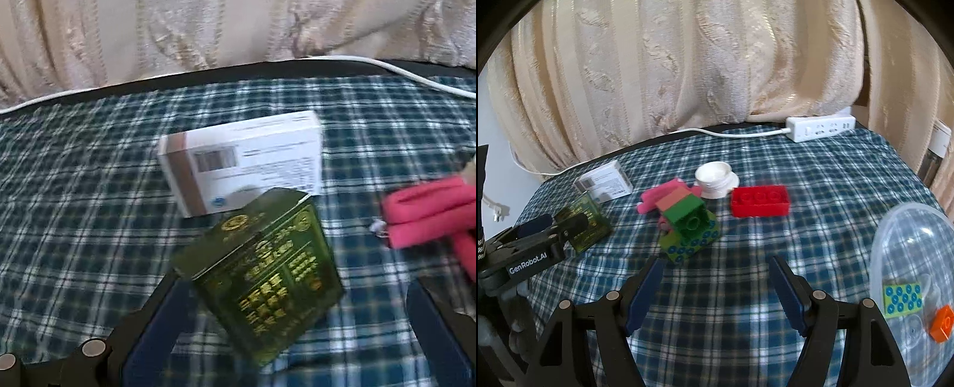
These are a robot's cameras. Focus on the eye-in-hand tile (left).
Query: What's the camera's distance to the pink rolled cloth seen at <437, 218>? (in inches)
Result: ~7.1 inches
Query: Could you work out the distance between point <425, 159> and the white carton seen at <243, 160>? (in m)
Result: ~0.157 metres
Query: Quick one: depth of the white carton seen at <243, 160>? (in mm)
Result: ~209 millimetres
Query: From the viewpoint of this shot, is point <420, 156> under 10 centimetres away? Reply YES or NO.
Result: NO
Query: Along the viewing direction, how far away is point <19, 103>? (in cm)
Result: ~44.3 centimetres
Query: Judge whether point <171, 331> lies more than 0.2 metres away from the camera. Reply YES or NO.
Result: NO
